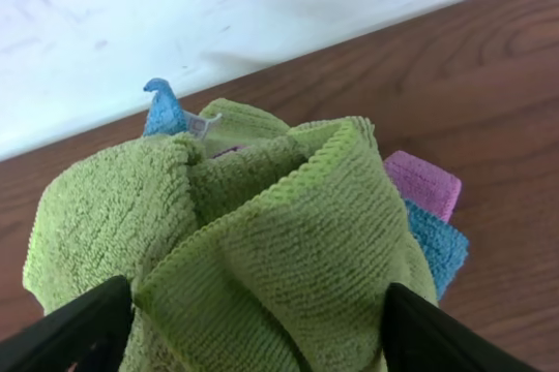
Question: Would a 0.7 in advance along the gripper axis leave the fingertips short of the level of the bright blue cloth located at (437, 246)? Answer yes or no.
Answer: Yes

Question: Without moving the gripper, would the purple cloth located at (422, 185) need to be moved left to get in line with it? Answer yes or no.
Answer: Yes

Question: Is the robot hand farther right than the bright blue cloth located at (437, 246)? Answer yes or no.
Answer: No

Question: Would the fingertips overshoot the purple cloth located at (422, 185) if the gripper advanced 5 in? Answer yes or no.
Answer: Yes

Question: vertically in the picture, does the purple cloth located at (422, 185) go down or up to reach the bright blue cloth located at (437, 246)?
Answer: Down

